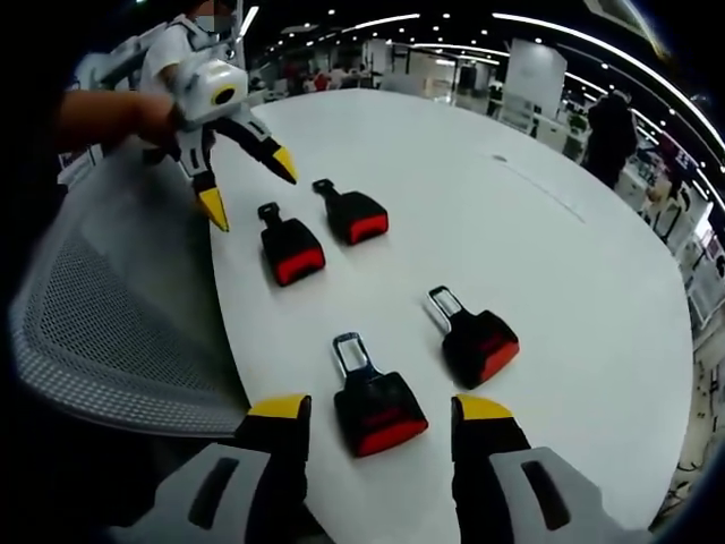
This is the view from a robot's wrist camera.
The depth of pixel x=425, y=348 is 7.4 in.
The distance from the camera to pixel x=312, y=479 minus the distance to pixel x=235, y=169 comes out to -11.7 in.
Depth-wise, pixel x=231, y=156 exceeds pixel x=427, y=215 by 7.0 in.
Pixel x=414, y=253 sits 10.0 in from the camera.
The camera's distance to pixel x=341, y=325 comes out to 7.9 in.
